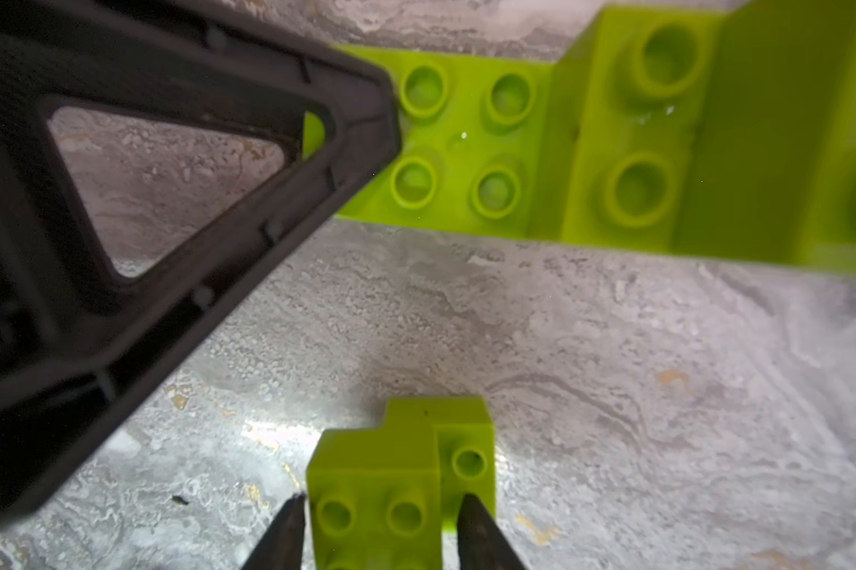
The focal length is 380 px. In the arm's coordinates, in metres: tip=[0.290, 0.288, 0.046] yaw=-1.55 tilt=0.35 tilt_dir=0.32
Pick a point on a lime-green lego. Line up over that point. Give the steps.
Lime-green lego: pixel (389, 479)
Where the gripper would land: (379, 518)
Gap right in the image: about 0.003 m
Gap up in the image: about 0.013 m
Image right, in the arm's axes = (cos(yaw), sin(yaw)) = (cos(-1.55), sin(-1.55)) = (0.021, -1.000)
Image up, in the arm's axes = (-sin(yaw), cos(yaw)) = (1.000, 0.021)
Move = gap right * image right + gap up * image up = 0.003 * (0.021, -1.000) + 0.013 * (1.000, 0.021) = (0.013, -0.003) m
Goal = tip + move = (0.290, 0.288) + (0.013, -0.003) = (0.303, 0.285) m
Length of the move = sqrt(0.013^2 + (-0.003)^2) = 0.013 m
Lined up to begin with (within 0.02 m)? 0.013 < 0.02, so yes
